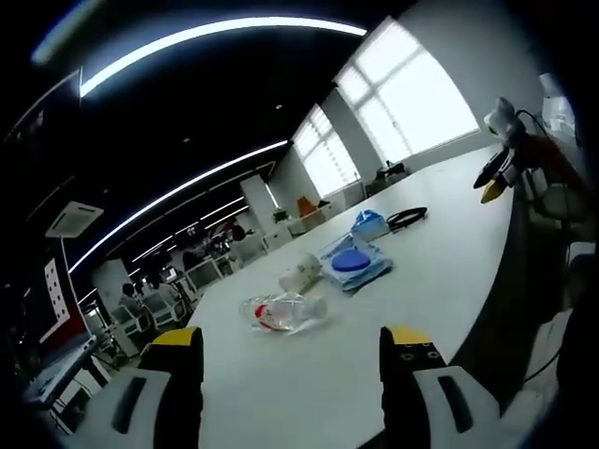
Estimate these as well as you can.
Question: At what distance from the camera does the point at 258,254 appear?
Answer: 3021 mm or so.

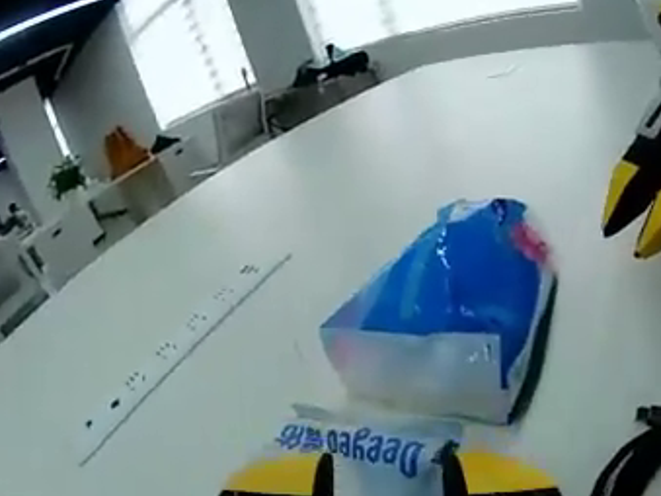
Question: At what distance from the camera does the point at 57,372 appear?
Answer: 417 mm or so.

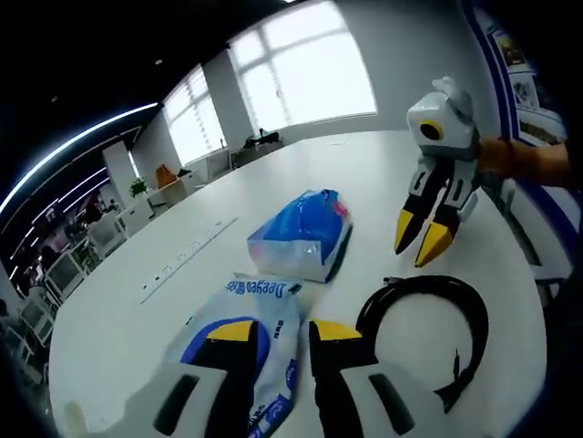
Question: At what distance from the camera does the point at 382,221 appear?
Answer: 278 mm or so.

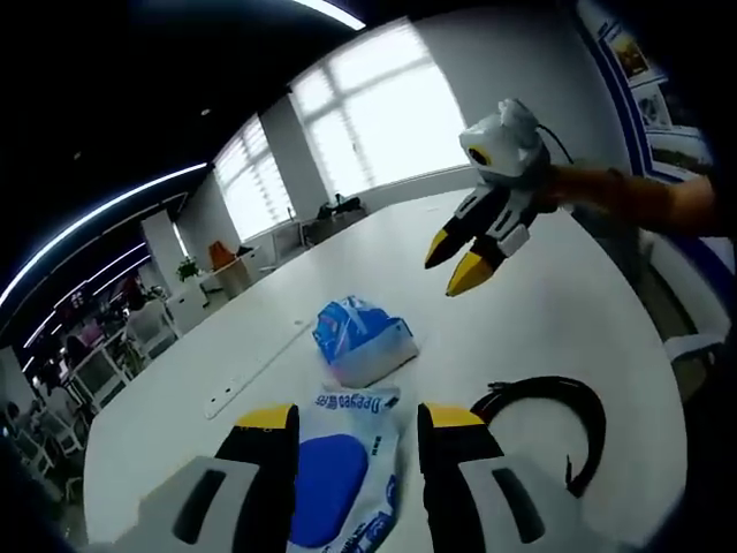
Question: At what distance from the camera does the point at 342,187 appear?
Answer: 2781 mm or so.

